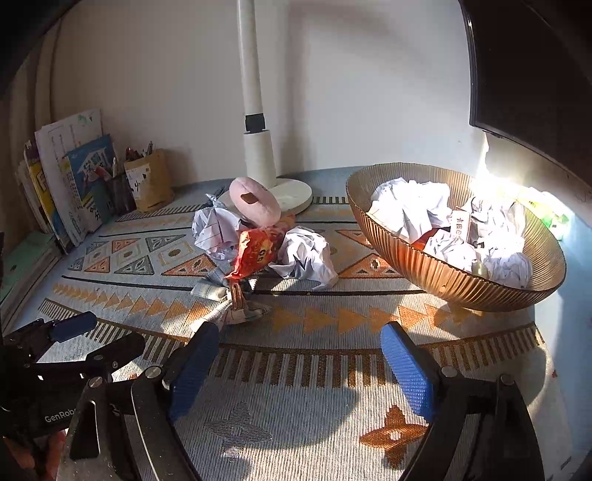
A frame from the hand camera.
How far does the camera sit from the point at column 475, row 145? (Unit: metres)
It's roughly 0.327 m from the lens.
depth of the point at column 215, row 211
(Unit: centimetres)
Maybe 21.5 cm.
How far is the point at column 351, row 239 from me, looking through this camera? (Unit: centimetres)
It's 26.9 cm away.
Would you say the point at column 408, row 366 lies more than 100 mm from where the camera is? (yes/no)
no
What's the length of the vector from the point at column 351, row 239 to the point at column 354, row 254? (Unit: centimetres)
3.0 cm or so.
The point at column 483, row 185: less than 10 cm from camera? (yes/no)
no
